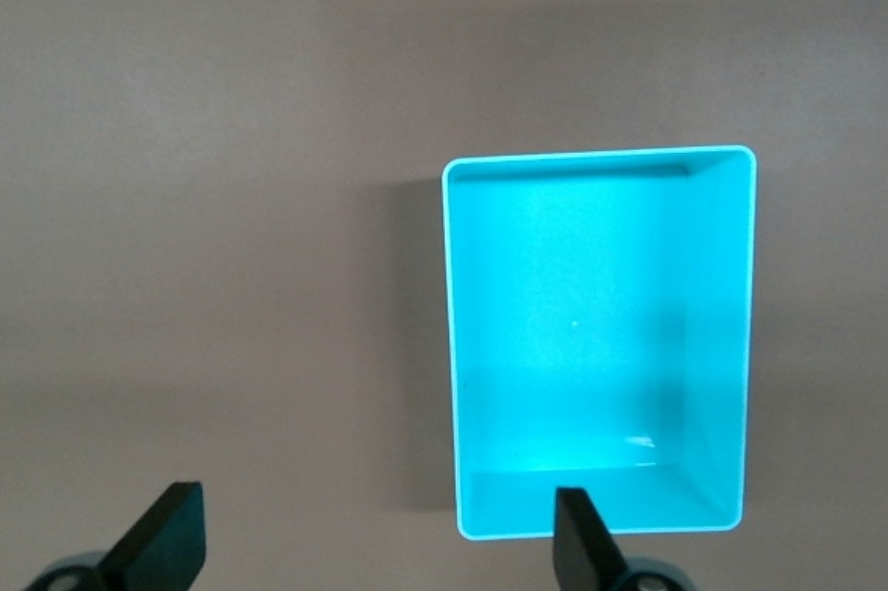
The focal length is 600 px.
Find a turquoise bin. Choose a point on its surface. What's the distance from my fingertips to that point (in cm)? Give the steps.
Where the fingertips would meet: pixel (384, 499), depth ≈ 16.4 cm
Turquoise bin: pixel (599, 267), depth ≈ 57.1 cm
Ahead = object depth − fingertip depth = 57.1 − 16.4 = 40.7 cm
Right of the fingertips ≈ 17.9 cm
Down from the fingertips ≈ -7.3 cm
Straight-line distance = √(ahead² + right² + down²) = √(40.7² + 17.9² + (-7.3)²) = 45.1 cm
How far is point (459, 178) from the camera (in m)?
0.558
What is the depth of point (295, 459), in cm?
60.9
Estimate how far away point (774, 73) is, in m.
0.540
